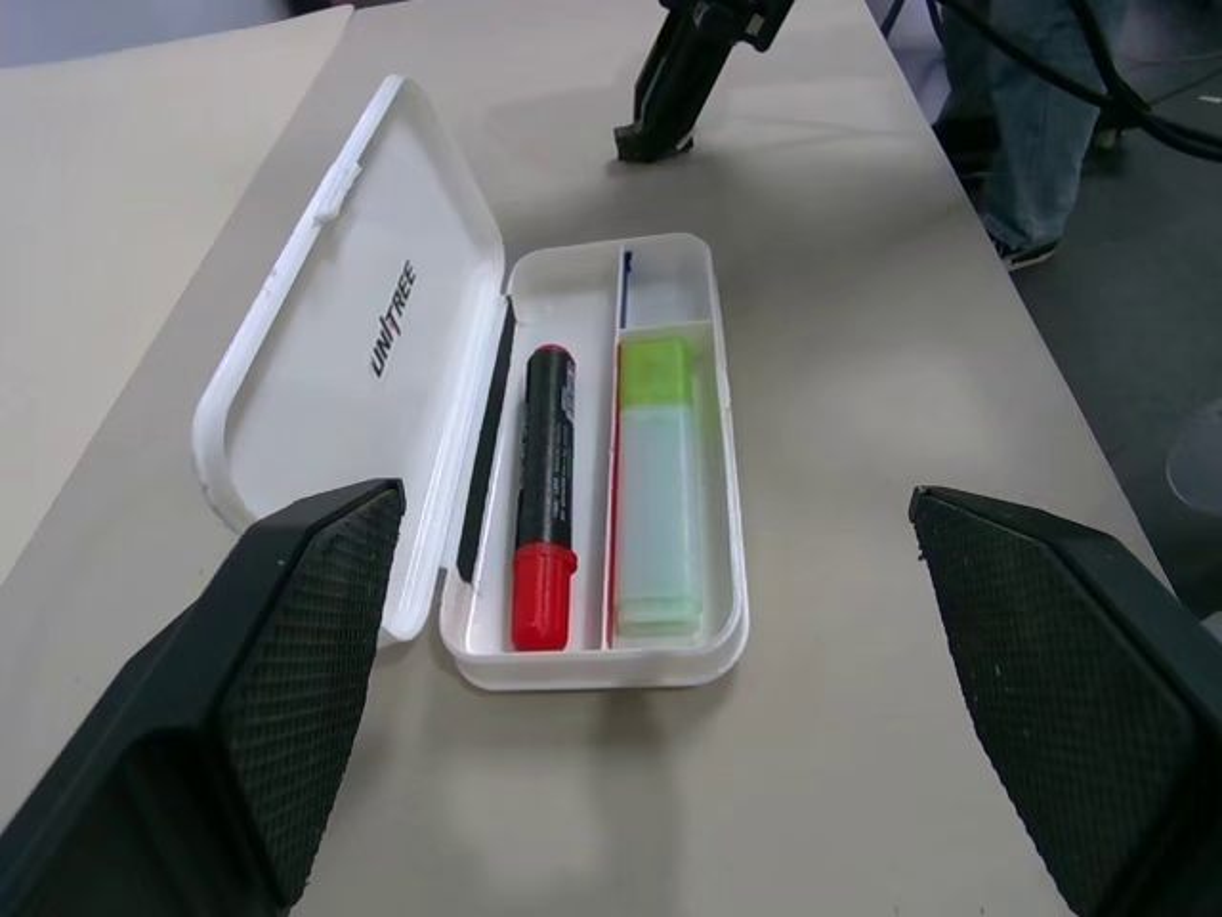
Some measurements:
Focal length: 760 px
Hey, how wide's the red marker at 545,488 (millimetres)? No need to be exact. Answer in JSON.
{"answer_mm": 17}
